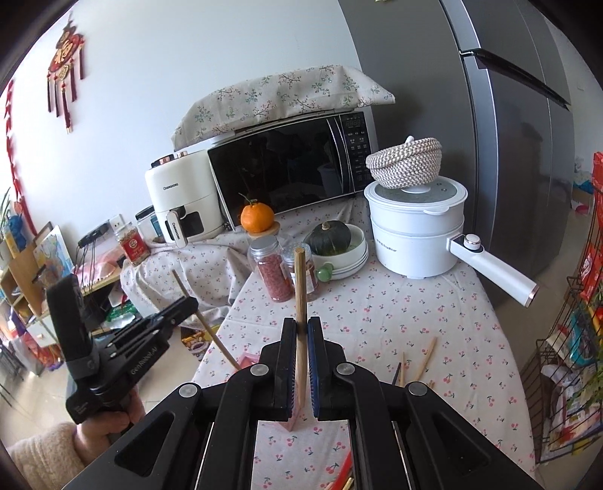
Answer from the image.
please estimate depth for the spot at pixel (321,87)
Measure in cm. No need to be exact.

47

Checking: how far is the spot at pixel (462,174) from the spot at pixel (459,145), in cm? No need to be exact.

8

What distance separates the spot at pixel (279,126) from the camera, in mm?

524

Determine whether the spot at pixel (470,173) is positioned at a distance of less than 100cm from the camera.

yes

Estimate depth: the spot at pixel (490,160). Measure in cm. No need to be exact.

36

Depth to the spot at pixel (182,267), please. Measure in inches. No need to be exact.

27

